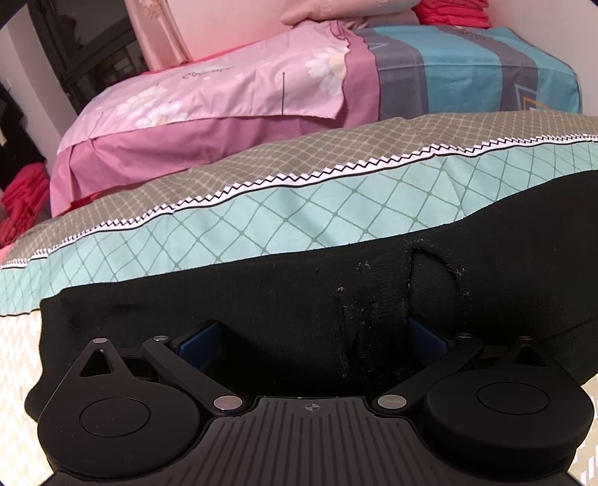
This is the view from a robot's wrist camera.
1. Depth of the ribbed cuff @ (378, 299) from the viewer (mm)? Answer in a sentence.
The distance between the lens and the ribbed cuff @ (378, 299) is 125 mm.
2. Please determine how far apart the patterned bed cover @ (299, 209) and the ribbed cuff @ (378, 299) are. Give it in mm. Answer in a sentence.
Measured point to point, the patterned bed cover @ (299, 209) and the ribbed cuff @ (378, 299) are 105 mm apart.
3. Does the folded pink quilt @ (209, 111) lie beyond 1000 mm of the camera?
No
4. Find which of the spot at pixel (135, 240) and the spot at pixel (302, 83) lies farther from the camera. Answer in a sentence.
Of the two, the spot at pixel (135, 240) and the spot at pixel (302, 83), the farther is the spot at pixel (302, 83).
